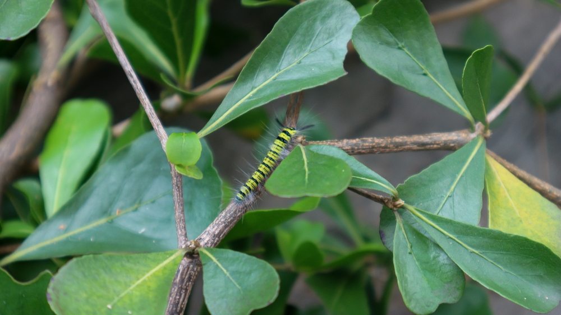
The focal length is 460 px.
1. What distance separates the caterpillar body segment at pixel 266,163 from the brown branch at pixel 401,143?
approx. 0.046 m
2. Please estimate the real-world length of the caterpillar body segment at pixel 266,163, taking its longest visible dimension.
approx. 0.031 m
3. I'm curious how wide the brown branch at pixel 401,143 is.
approx. 0.005 m
